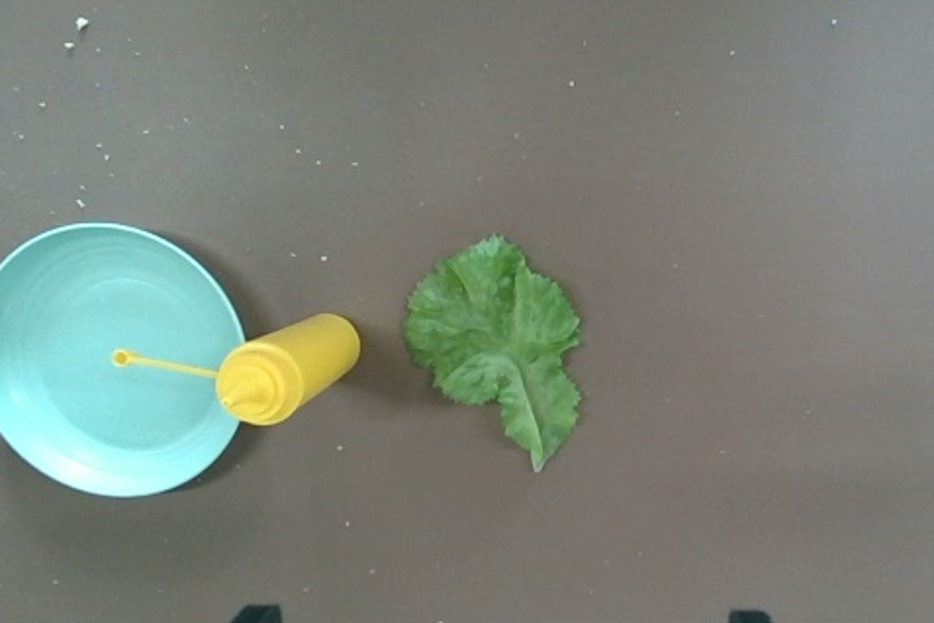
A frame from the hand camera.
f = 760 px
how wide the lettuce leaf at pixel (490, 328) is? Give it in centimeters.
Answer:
14.6 centimeters
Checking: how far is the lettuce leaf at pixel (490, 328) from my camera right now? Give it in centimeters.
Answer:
54.7 centimeters
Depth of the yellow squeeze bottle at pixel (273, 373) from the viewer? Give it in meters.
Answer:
0.410 meters
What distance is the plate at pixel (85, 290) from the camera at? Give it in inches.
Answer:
21.5 inches
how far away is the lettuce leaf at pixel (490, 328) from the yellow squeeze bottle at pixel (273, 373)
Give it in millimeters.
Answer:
175 millimeters
